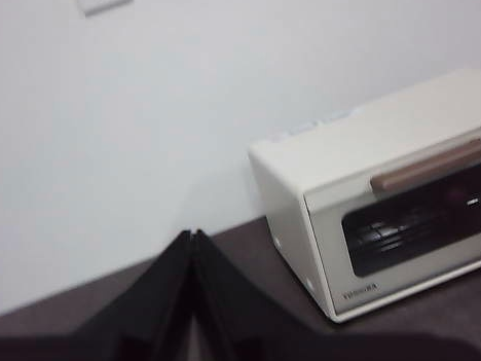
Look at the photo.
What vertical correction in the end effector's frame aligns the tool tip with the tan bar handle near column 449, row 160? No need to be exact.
11 centimeters down.
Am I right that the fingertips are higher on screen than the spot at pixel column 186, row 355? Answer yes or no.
Yes.
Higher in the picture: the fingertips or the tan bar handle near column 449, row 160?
The tan bar handle near column 449, row 160.
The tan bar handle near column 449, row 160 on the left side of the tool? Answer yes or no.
No.
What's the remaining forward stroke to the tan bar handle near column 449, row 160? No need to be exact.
Roughly 34 centimeters.
